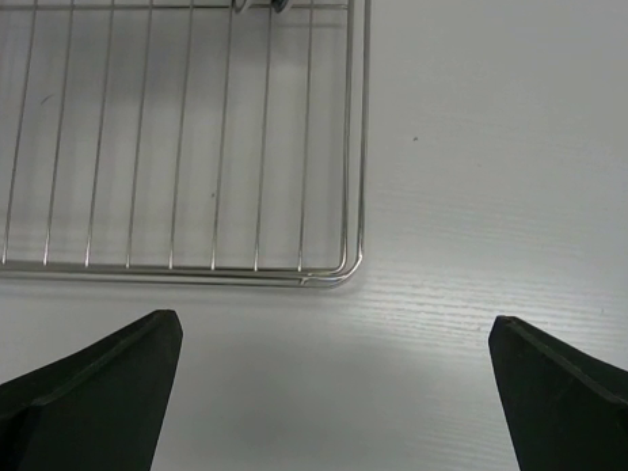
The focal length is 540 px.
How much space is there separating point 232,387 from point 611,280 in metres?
0.273

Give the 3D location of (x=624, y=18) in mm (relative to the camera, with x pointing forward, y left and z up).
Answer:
(391, -234, 164)

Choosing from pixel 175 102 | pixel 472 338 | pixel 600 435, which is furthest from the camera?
pixel 175 102

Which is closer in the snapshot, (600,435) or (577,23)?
(600,435)

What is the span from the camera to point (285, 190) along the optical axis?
0.390 metres

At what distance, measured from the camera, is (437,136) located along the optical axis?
387 millimetres

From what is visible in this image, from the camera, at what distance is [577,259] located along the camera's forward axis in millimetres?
362

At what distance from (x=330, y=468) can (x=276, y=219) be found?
17.6 cm

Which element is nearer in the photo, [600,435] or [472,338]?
[600,435]

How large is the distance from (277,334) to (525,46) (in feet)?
0.919

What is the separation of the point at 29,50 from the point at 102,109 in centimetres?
7.9

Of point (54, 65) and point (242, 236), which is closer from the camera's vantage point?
point (242, 236)

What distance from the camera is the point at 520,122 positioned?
1.259 ft

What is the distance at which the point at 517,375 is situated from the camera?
12.4cm

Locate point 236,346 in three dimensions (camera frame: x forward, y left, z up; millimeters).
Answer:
(374, 54, -78)

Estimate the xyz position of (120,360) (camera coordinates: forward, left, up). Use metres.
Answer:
(0.111, 0.040, -0.026)

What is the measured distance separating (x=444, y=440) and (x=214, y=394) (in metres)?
0.159

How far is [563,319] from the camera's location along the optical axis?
356 mm

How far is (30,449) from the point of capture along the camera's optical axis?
0.080m

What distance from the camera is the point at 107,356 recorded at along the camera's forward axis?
0.109 meters

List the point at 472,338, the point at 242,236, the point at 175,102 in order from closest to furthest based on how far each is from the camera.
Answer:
the point at 472,338 → the point at 242,236 → the point at 175,102

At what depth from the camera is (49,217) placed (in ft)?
1.318

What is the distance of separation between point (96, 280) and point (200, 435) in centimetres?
13.4
